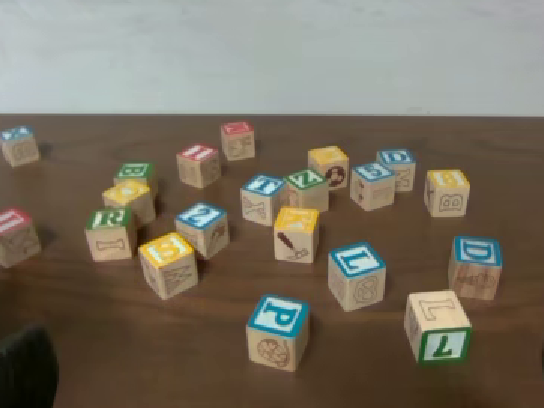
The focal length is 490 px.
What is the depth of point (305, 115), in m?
0.626
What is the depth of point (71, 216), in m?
0.440
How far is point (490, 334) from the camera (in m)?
0.315
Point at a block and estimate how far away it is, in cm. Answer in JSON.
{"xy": [277, 330], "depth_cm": 28.0}
